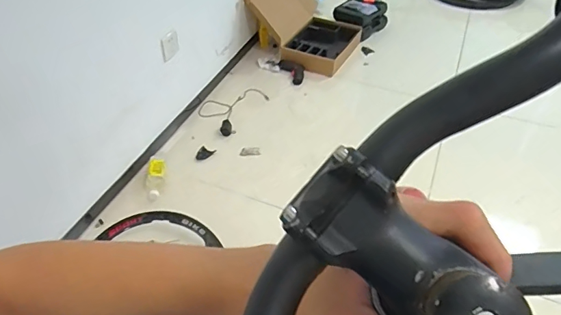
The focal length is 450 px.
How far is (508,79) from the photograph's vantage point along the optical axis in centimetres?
18.5

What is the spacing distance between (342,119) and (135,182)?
761mm

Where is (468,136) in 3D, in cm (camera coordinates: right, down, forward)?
(89.6, -10.4, 222.7)

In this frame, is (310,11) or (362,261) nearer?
(362,261)

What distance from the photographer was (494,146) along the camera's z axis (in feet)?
7.266

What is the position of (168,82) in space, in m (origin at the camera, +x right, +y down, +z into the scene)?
(-0.420, -0.282, 1.640)

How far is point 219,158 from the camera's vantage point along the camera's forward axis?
62.55 inches

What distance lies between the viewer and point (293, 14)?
218.1cm

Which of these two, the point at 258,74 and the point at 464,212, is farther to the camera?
the point at 258,74

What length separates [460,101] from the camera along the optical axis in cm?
18.8

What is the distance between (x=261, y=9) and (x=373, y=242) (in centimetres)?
198.9

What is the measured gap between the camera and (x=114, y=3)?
1326 mm

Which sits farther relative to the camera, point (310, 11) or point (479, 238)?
point (310, 11)

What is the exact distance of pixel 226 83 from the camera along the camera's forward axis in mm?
2003

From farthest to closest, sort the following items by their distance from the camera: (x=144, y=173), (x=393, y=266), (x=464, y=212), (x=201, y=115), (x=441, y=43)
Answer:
1. (x=441, y=43)
2. (x=201, y=115)
3. (x=144, y=173)
4. (x=464, y=212)
5. (x=393, y=266)

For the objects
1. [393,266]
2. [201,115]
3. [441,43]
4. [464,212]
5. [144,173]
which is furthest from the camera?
[441,43]

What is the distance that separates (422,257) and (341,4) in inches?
91.39

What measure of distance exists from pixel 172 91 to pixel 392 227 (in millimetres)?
1599

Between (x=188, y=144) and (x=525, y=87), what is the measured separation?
58.90 inches

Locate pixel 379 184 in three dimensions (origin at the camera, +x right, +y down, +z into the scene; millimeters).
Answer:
(38, 10, 175)

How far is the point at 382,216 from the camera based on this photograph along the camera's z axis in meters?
0.176

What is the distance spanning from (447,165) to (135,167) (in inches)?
60.09

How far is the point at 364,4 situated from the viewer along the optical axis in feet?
7.601
